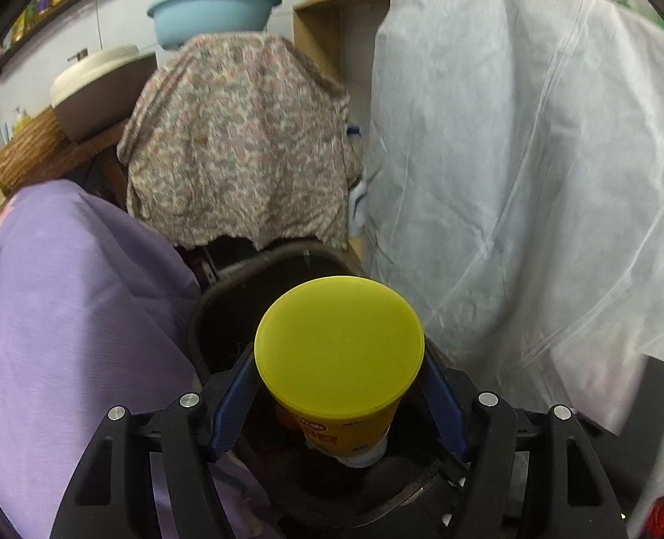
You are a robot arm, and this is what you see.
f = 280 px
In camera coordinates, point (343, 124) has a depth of 25.9 inches.
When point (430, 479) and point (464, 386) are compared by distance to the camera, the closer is point (464, 386).
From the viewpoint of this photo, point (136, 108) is 14.7 inches away.
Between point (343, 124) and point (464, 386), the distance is 28.3 inches.
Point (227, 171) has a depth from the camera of 22.3 inches.
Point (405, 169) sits 14.9 inches from the camera.
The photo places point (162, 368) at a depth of 5.9 inches.
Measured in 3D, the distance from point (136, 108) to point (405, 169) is 21.0 inches.
